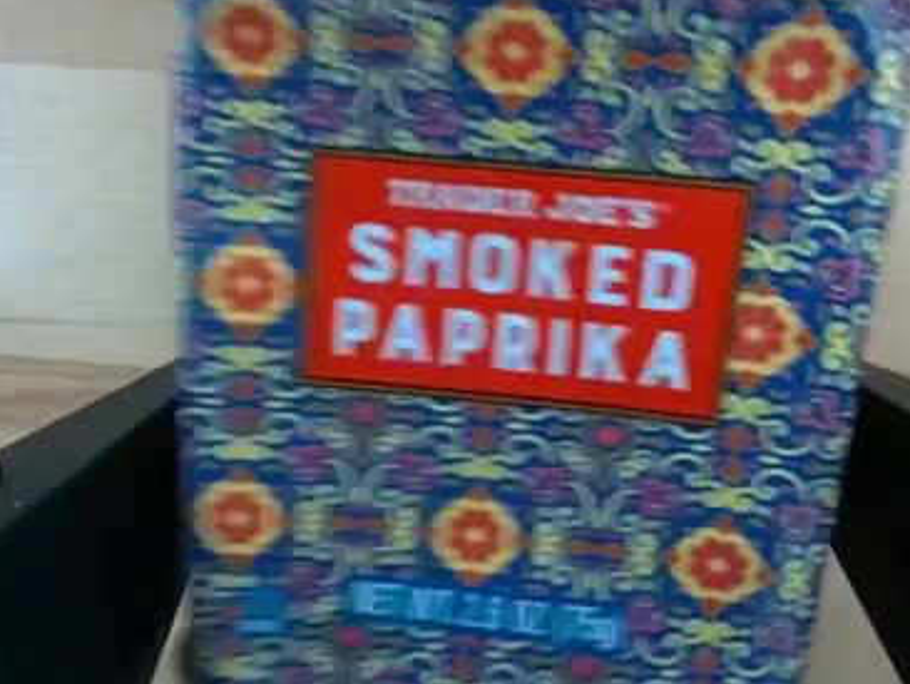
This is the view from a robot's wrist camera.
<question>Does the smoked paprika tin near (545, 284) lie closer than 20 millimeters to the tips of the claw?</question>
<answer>No.</answer>
